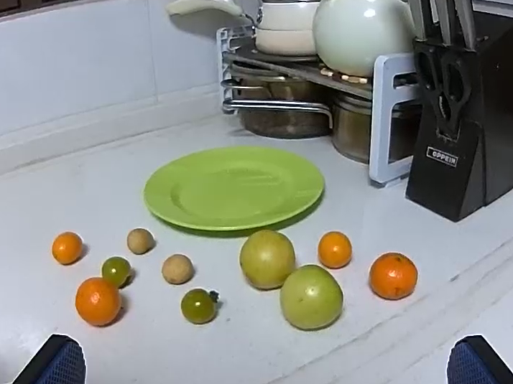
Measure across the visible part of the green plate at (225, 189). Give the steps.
Physical size ≈ 21.7 cm
Edges: (144, 194), (323, 183)
Apparent size = √((323 − 144)² + (194 − 183)²) = 179 px
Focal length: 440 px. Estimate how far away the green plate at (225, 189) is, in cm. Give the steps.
Depth = focal length × physical size / apparent size = 440 × 21.7 / 179 = 53.3 cm
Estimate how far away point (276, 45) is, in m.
0.659
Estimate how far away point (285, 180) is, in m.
0.567
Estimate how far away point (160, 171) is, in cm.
57.7
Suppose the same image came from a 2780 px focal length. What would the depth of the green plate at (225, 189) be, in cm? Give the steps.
Depth = focal length × physical size / apparent size = 2780 × 21.7 / 179 = 337.0 cm
